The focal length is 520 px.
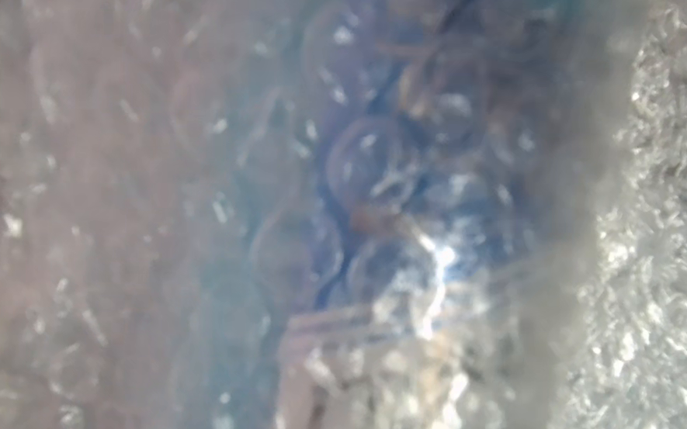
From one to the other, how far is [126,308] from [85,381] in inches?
0.62

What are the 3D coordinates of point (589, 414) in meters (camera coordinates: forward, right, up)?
(0.130, 0.063, -0.048)

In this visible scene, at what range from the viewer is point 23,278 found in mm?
96

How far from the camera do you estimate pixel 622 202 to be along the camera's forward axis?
0.433ft

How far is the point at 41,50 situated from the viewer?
0.10 meters

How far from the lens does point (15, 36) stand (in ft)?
0.32

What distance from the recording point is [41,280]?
0.10 m

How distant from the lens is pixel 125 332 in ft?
0.33

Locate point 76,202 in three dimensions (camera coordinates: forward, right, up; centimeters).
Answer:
(9.8, -5.1, 0.2)

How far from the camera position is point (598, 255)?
0.13 metres

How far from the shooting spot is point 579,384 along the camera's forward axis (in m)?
0.13

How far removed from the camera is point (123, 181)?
3.93 inches

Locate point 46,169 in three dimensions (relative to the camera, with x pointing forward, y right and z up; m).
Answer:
(0.097, -0.055, 0.007)
